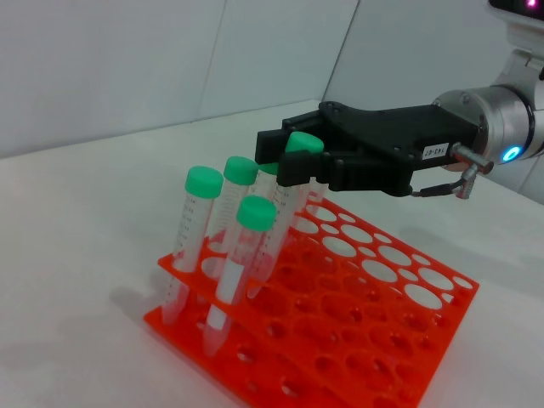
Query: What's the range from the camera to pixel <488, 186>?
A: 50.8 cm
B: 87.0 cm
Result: B: 87.0 cm
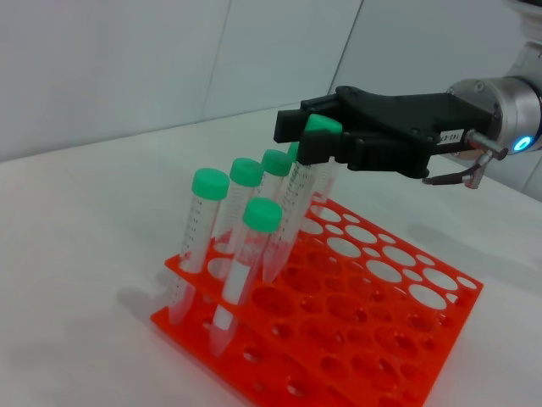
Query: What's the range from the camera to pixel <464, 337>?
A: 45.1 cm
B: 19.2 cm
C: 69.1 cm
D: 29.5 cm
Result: A: 45.1 cm
